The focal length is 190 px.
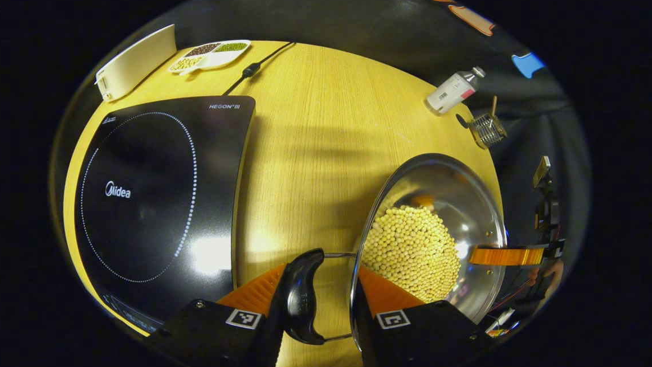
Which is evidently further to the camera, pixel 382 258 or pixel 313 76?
pixel 313 76

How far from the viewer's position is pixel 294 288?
0.091 m

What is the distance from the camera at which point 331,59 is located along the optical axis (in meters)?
0.296

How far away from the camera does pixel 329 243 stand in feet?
0.591

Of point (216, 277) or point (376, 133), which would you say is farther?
point (376, 133)

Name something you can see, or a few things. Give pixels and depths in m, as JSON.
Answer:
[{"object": "bench", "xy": [320, 153], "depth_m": 0.212}]

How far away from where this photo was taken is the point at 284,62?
25.7 cm

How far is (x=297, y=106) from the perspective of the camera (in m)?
0.227

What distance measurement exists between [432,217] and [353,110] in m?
0.204

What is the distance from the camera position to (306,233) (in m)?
0.177

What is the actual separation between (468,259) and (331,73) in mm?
421

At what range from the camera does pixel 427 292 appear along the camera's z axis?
0.513 ft

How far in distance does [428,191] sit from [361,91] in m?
0.220

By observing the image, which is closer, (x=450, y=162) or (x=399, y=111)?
(x=450, y=162)

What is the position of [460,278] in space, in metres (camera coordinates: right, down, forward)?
(0.202, 0.155, 0.178)

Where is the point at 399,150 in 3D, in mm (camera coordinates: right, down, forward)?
(109, -57, 252)

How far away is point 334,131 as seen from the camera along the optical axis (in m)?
0.229

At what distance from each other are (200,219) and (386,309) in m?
0.139
